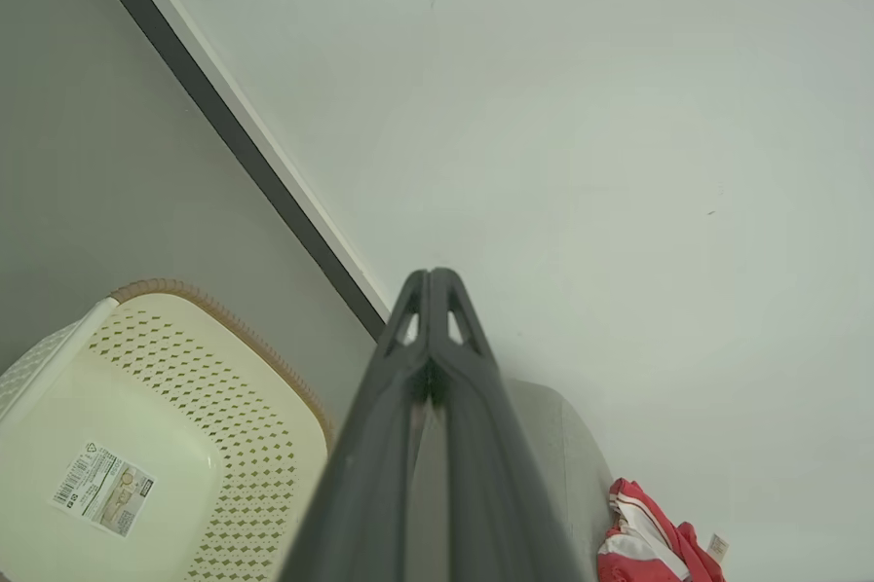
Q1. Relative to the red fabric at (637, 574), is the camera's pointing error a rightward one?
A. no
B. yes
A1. A

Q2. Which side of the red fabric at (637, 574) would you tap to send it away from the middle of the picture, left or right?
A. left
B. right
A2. A

